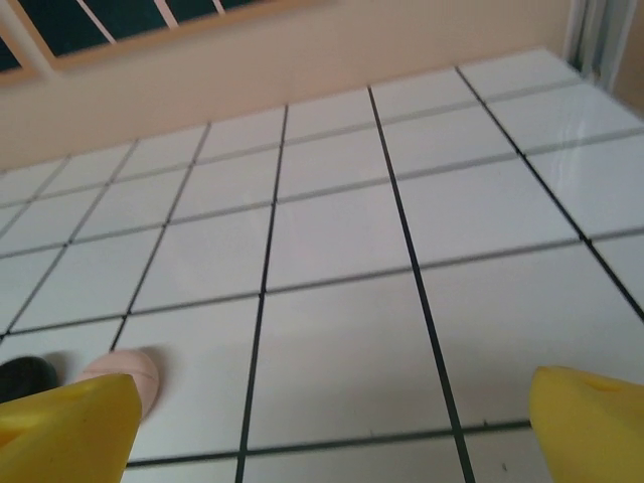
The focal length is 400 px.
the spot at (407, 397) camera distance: 7.5 inches.
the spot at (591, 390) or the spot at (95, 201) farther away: The spot at (95, 201).
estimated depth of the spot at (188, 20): 16.6 inches.
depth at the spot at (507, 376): 7.3 inches.
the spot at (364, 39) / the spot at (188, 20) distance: 7.5 inches.
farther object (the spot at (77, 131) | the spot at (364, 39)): The spot at (77, 131).
